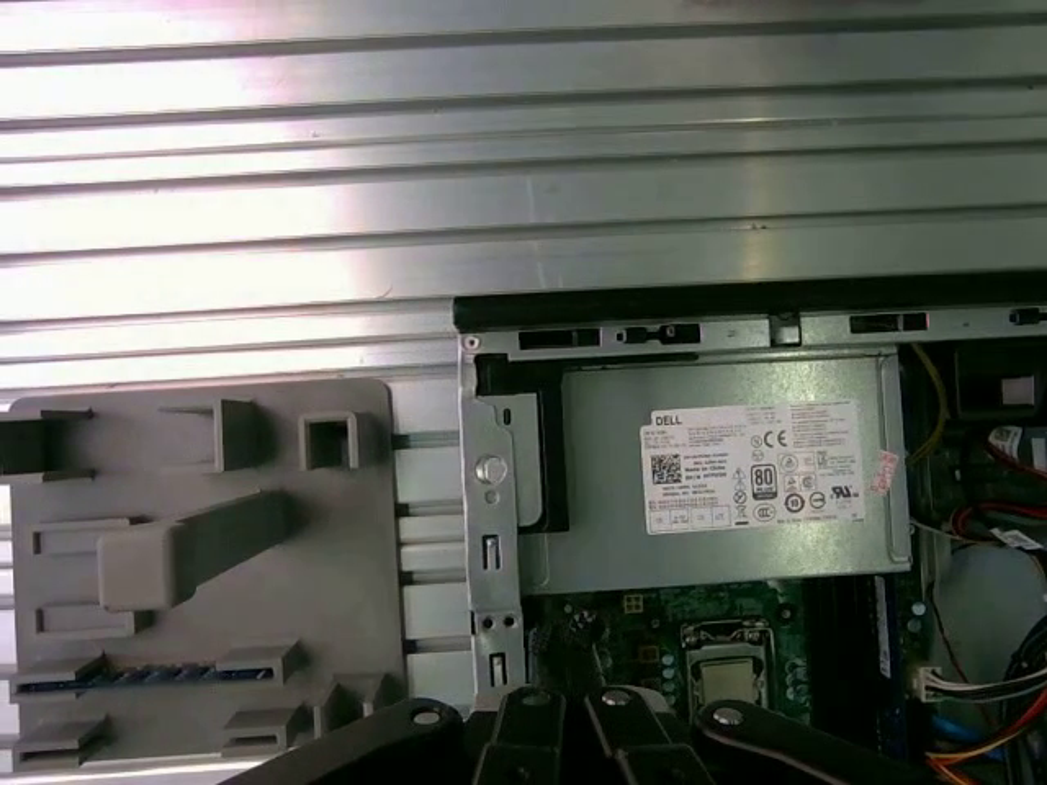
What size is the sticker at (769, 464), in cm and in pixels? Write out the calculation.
Real size ≈ 7.6 cm
Edge pixels: (644, 473), (859, 459)
Apparent size = √((859 − 644)² + (473 − 459)²) = 215 px
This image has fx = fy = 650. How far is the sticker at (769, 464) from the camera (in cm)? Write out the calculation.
Distance from the camera = focal length × real size ÷ apparent size = 650 × 7.6 ÷ 215 = 23.0 cm
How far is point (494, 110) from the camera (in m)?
0.39
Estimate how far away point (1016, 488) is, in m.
0.33
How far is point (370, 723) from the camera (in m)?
0.10
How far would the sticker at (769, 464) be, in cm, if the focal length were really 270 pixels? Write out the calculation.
Distance from the camera = focal length × real size ÷ apparent size = 270 × 7.6 ÷ 215 = 9.5 cm
